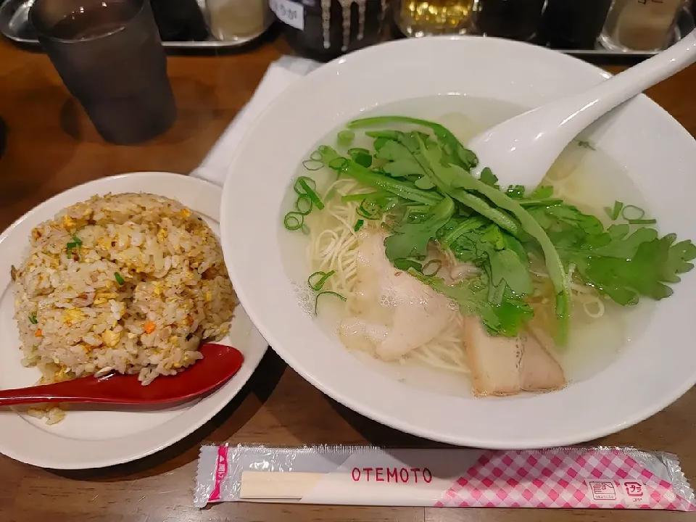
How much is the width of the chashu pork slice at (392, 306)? about 0.047m
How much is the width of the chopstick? about 0.012m
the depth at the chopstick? about 0.312m
